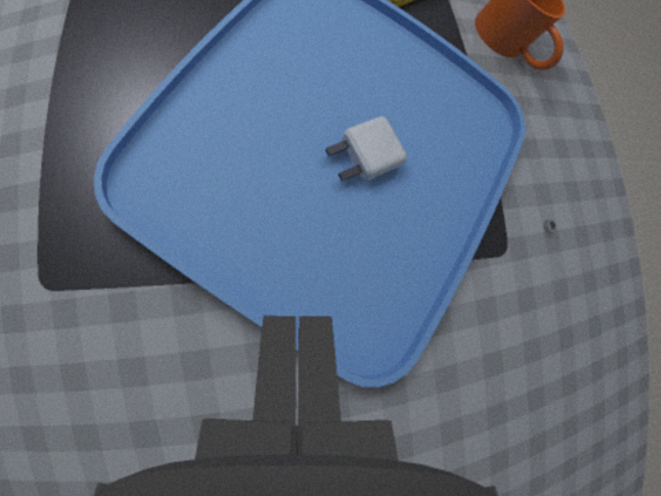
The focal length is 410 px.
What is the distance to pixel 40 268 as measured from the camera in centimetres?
25.4

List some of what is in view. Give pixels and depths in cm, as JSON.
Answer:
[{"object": "plug", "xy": [370, 149], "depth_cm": 30.4}, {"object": "nut", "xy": [547, 226], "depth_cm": 35.8}, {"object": "mug", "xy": [522, 18], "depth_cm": 32.6}, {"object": "tray", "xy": [276, 184], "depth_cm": 30.3}]

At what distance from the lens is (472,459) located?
1.032ft

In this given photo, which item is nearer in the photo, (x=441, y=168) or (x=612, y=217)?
(x=441, y=168)

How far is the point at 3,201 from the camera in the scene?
25.1 cm

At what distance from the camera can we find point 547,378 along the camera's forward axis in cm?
34.4

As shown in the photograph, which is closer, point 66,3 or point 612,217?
point 66,3

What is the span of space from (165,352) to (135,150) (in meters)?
0.155

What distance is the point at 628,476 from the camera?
0.363 meters

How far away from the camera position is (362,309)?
1.003 feet

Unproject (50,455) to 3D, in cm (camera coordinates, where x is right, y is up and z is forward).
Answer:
(-21.5, -16.4, 23.4)

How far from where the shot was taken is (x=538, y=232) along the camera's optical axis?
0.362 m

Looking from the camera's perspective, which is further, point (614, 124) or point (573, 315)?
point (614, 124)

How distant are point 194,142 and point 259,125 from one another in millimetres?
52

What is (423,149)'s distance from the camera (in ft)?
1.111

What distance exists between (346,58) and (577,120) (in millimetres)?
287

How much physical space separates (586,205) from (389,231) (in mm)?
246

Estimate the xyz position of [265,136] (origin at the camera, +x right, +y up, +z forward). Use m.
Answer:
(-0.050, 0.087, 0.307)
